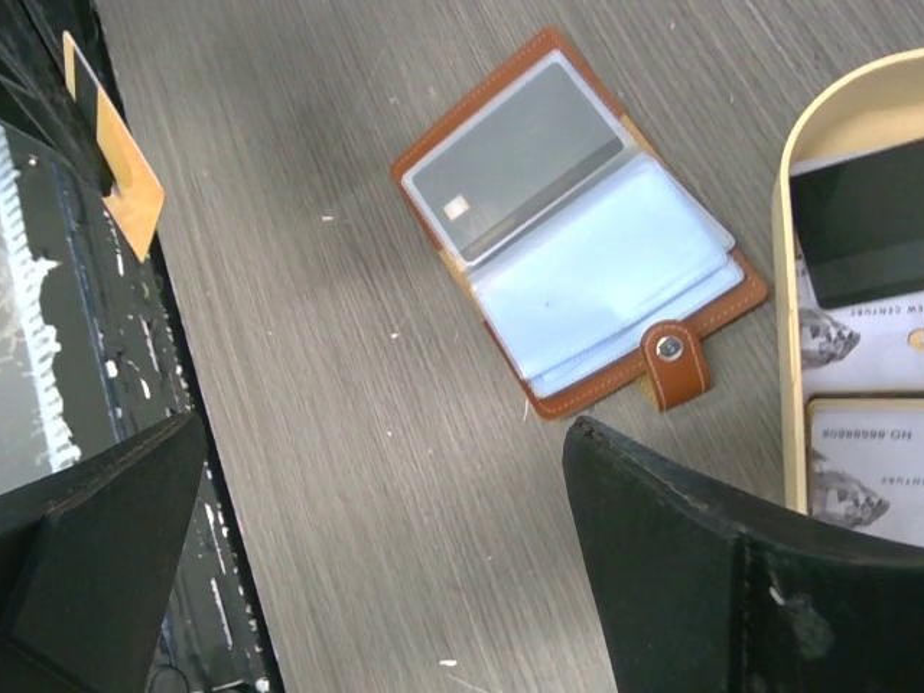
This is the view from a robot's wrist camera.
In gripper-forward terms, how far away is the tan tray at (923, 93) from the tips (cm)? 12.4
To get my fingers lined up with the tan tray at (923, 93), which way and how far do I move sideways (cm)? right by 18.7
